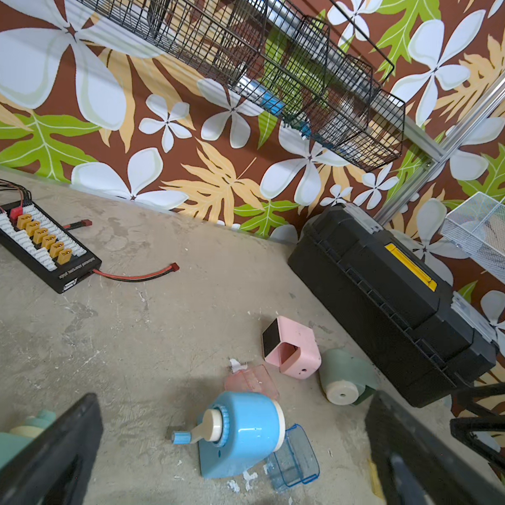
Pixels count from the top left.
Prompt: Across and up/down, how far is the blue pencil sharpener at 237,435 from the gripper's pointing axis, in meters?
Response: 0.001 m left, 0.177 m down.

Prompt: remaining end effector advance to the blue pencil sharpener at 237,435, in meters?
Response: About 0.099 m.

